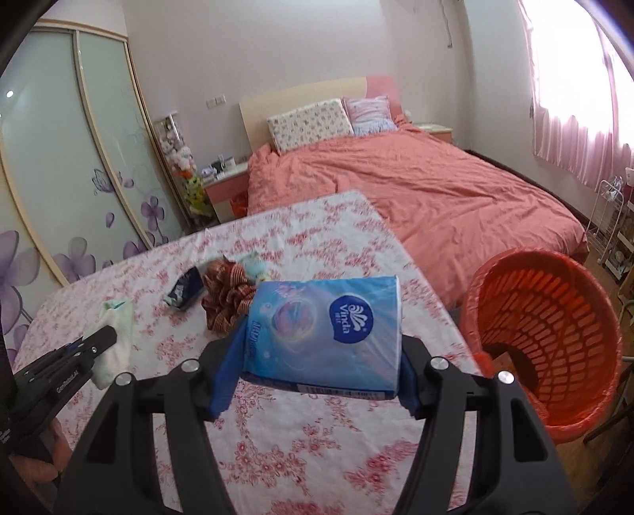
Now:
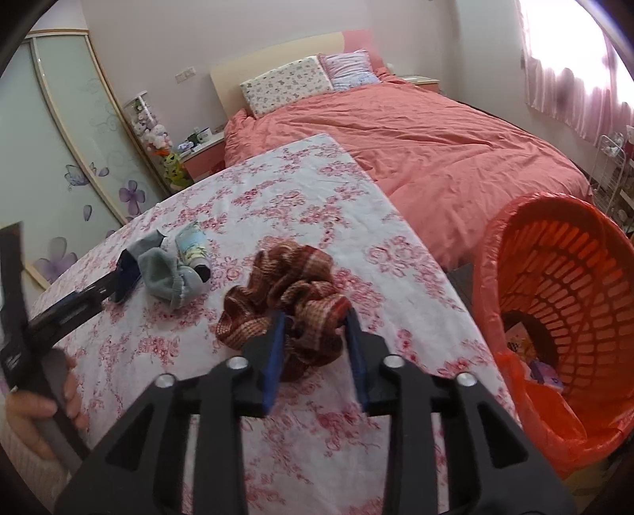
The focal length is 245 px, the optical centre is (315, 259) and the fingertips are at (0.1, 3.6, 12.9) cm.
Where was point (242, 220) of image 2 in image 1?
[297, 257]
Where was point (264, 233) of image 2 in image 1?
[317, 270]
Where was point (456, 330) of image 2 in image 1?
[448, 337]
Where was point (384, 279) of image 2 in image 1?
[403, 305]
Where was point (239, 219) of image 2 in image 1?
[294, 256]
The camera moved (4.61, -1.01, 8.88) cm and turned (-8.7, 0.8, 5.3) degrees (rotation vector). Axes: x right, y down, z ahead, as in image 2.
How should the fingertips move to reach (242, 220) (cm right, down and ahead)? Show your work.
Same point in image 1: (297, 257)
Lens distortion: too large to triangulate
Estimated depth: about 25.2 cm
Right of the camera: about -7.8 cm
Down from the camera: about -4.2 cm
From the fingertips = (right, down, depth) - fingertips = (-7.8, -4.2, 25.2) - (0.1, 3.6, 12.9) = (-7.9, -7.8, 12.3) cm
Would closing now pinch that exact spot? no
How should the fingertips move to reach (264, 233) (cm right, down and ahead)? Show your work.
Same point in image 1: (317, 270)
Lens distortion: small
Without the rotation = (317, 270) rotated by (8.7, -0.8, -5.3) degrees = (313, 233)
Shift in x = 313 - 264 = 49 px
Pixels from centre = 313 - 315 = -2 px
Depth = (focal length * move right - pixels from centre * move ahead) / shift = (245 * 4.61 - (-2) * 8.88) / 49 = (1129.45 - (-17.76)) / 49 = 1147.21 / 49 = 23.4 cm
Right of the camera = (x - centre x) * depth / focal length = (264 - 315) * 23.4 / 245 = -4.9 cm
Down from the camera = (y - centre y) * depth / focal length = (233 - 259) * 23.4 / 245 = -2.5 cm
From the fingertips = (right, down, depth) - fingertips = (-4.9, -2.5, 23.4) - (0.1, 3.6, 12.9) = (-5.0, -6.1, 10.5) cm
Would closing now pinch that exact spot? no
